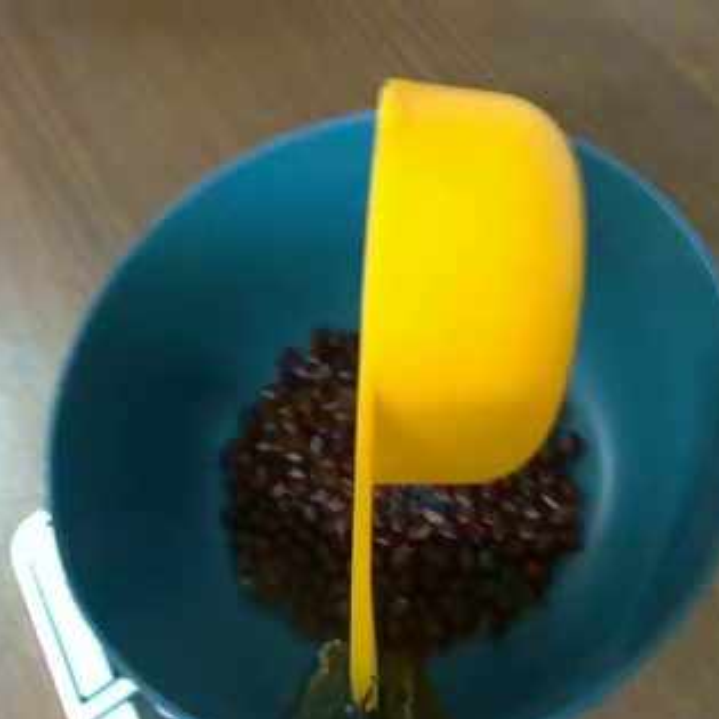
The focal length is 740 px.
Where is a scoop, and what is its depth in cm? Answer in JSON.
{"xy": [478, 236], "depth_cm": 9.6}
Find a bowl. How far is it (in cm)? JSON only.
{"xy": [238, 275], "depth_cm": 23.2}
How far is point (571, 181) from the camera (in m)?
0.104
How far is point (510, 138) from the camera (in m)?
0.102
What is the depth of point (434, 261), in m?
0.095
